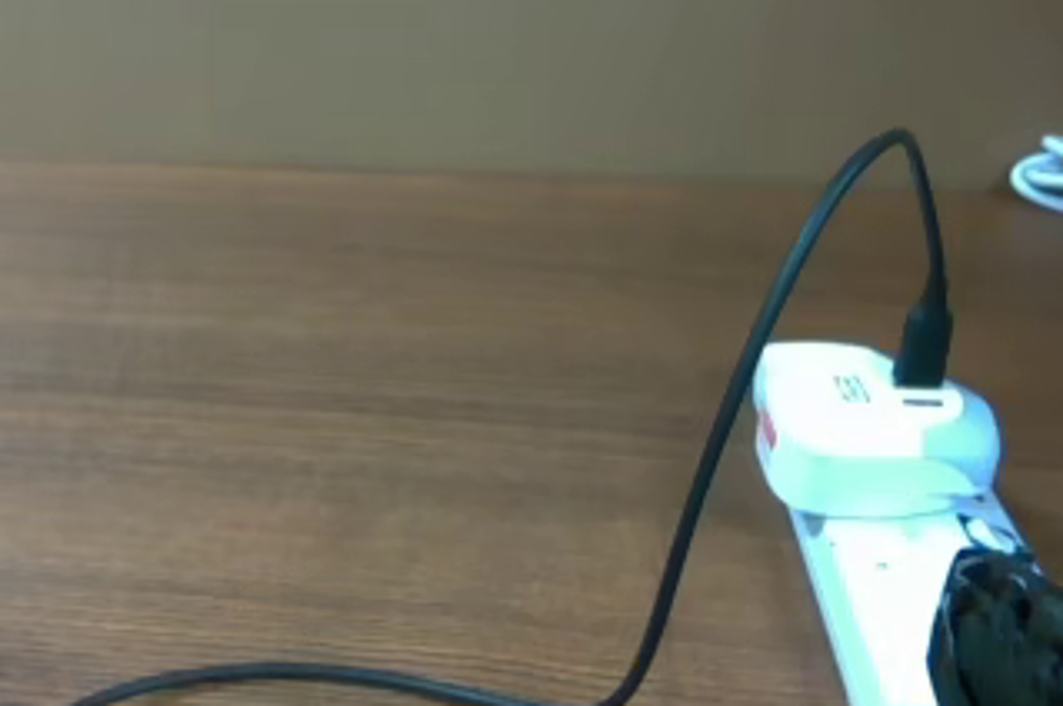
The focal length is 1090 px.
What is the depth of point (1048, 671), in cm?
7.8
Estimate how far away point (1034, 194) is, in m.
0.615
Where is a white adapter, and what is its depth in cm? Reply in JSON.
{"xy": [881, 451], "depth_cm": 32.9}
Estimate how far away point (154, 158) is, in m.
0.656
